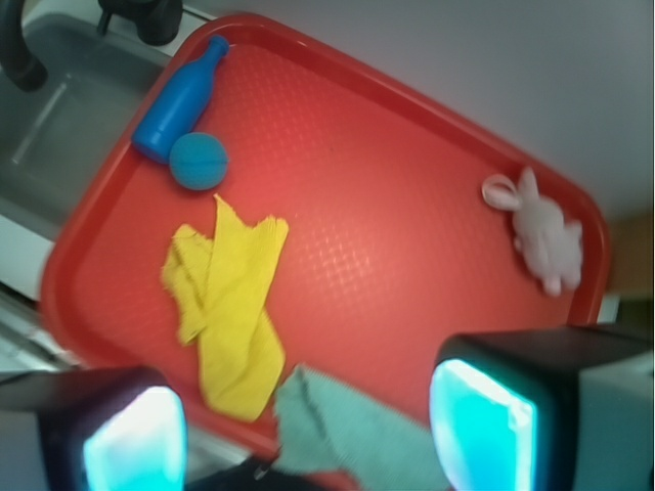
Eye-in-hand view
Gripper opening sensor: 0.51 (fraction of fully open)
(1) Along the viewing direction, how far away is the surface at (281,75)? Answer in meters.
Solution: approx. 0.274 m
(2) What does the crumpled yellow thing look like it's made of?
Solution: Soft woven fabric
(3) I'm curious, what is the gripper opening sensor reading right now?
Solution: The gripper opening sensor reads 0.51 of fully open.
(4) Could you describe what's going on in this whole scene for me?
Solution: A red tray with raised edges sits beside a grey sink, holding a blue bottle, a blue ball, a yellow cloth and a small pale plush toy. A greenish cloth lies at the near edge, and two dark gripper fingers with glowing cyan pads reach in from the bottom.
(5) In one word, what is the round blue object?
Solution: Ball
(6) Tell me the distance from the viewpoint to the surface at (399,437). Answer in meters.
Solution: approx. 0.242 m
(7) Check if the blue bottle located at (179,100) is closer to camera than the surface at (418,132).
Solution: yes
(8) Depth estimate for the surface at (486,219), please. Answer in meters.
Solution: approx. 0.278 m
